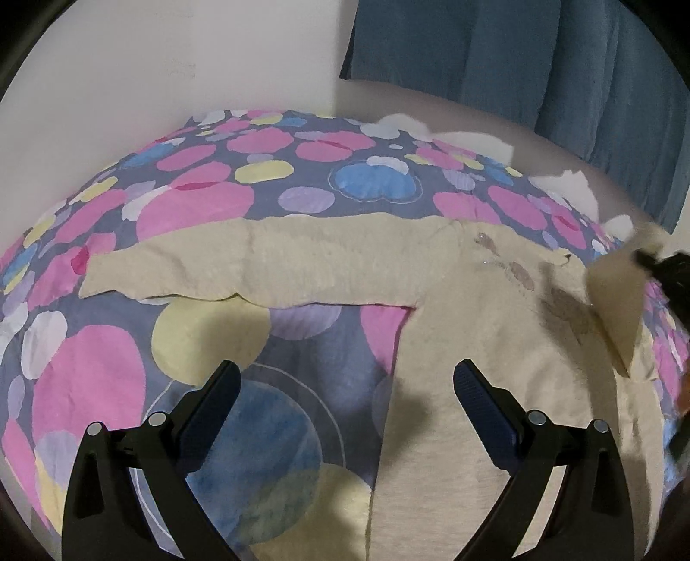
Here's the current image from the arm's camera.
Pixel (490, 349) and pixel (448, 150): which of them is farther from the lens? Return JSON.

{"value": "pixel (448, 150)"}

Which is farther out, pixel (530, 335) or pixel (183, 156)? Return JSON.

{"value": "pixel (183, 156)"}

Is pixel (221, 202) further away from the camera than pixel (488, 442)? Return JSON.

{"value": true}

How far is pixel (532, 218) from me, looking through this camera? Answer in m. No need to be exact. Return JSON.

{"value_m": 0.42}

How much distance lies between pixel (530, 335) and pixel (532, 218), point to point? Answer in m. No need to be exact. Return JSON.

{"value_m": 0.33}

